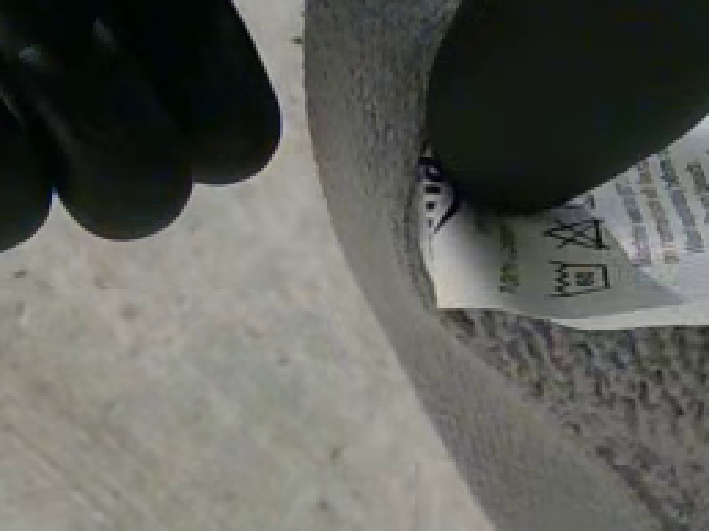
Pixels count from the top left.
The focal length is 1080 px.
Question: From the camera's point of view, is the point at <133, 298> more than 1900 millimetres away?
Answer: nope

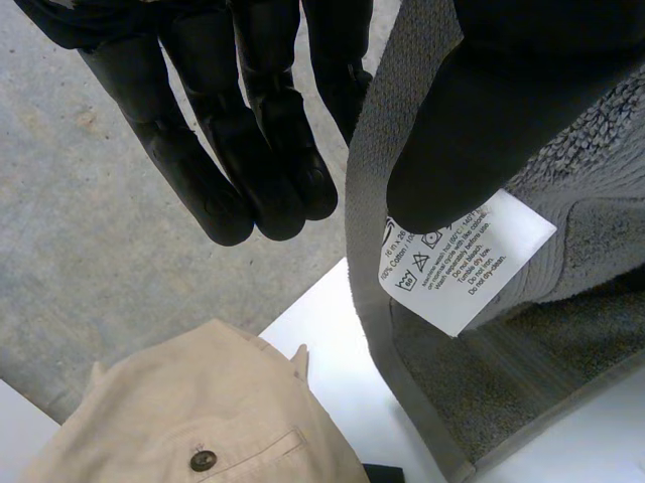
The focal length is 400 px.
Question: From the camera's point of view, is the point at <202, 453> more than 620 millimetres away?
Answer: nope

